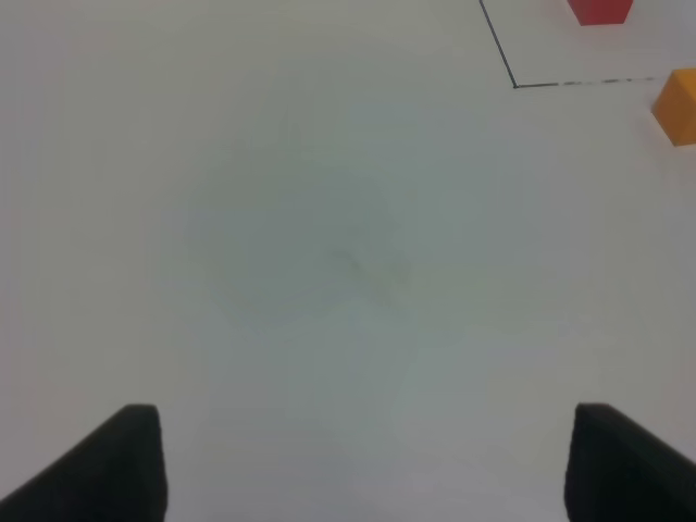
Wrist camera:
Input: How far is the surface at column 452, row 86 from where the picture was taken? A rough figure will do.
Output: It's 17 inches away.
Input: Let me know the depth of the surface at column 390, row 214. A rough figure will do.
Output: 14 inches from the camera.
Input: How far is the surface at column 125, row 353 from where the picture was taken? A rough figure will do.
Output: It's 12 inches away.
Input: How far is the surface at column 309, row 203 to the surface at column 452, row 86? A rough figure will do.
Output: Straight line: 5 inches.
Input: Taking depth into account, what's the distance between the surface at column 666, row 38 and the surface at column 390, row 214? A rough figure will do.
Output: Around 10 inches.
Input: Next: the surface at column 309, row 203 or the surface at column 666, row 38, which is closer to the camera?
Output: Pretty sure it's the surface at column 309, row 203.
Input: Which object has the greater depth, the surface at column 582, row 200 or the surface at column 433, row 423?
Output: The surface at column 582, row 200 lies farther out.
